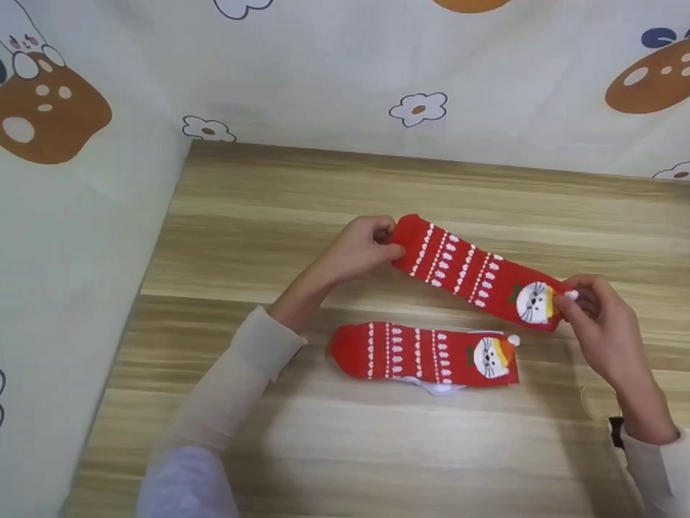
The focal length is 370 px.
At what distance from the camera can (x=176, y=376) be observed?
543 millimetres

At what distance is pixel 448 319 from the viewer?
1.871 ft

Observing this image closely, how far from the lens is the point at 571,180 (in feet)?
2.120

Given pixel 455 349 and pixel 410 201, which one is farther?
pixel 410 201

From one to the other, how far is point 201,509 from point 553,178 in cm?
69.4

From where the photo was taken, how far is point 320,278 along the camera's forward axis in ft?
1.497

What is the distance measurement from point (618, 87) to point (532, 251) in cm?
26.8

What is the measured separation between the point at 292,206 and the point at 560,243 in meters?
0.472

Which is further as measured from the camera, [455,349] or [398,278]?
[398,278]

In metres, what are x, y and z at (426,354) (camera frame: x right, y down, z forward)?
(0.117, 0.136, 0.525)

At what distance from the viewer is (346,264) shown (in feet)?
1.509

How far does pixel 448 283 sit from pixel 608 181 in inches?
15.92

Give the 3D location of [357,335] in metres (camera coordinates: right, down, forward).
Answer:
(0.020, 0.108, 0.537)

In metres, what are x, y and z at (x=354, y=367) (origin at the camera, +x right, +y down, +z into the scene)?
(0.014, 0.149, 0.520)

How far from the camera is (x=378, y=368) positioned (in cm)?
52.5

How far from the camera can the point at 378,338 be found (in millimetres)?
539

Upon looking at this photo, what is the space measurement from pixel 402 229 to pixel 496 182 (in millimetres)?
265

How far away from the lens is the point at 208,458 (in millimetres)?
400

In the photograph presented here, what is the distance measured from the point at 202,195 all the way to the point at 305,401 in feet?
1.276

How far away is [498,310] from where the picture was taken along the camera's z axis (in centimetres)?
49.8
